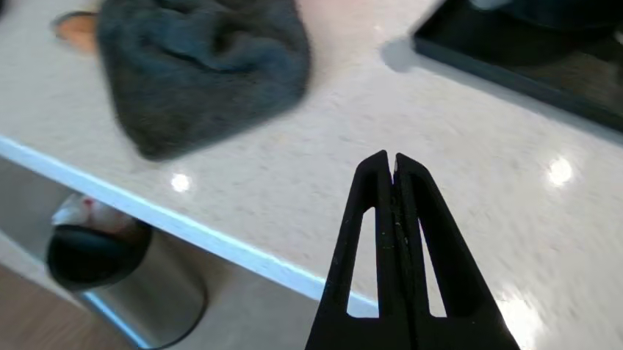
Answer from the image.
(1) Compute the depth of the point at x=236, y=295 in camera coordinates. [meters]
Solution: 1.213
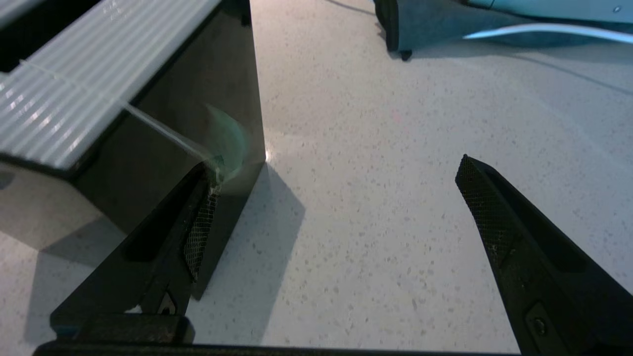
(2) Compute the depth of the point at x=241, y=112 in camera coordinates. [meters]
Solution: 0.205
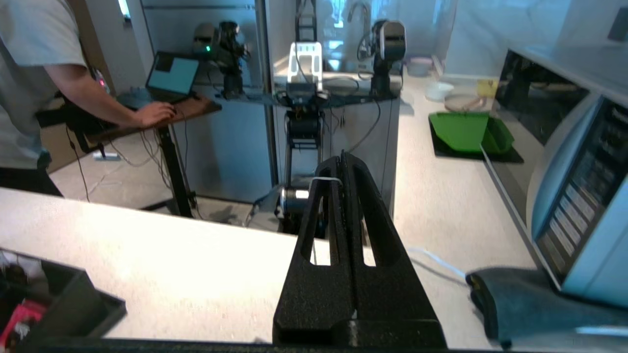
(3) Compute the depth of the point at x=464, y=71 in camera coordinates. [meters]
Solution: 1.397
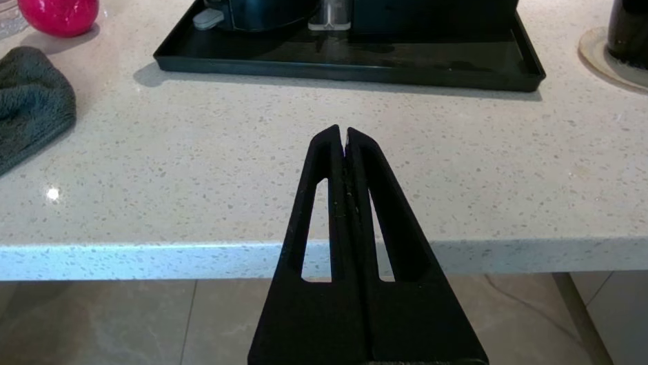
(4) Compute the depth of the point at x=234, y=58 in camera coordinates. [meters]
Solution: 0.452
